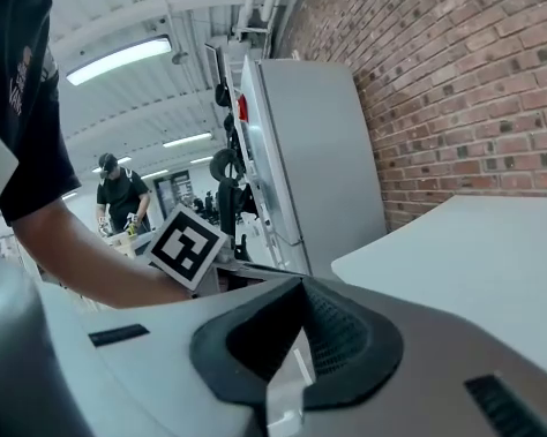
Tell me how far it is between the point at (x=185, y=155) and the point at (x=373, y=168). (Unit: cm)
432.6
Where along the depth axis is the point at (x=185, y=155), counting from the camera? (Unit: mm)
3926
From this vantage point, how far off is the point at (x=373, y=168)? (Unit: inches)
30.8
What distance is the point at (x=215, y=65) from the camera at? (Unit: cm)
170.8
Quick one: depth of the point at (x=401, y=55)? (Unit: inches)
16.6
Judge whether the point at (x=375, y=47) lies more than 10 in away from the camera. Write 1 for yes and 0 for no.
1
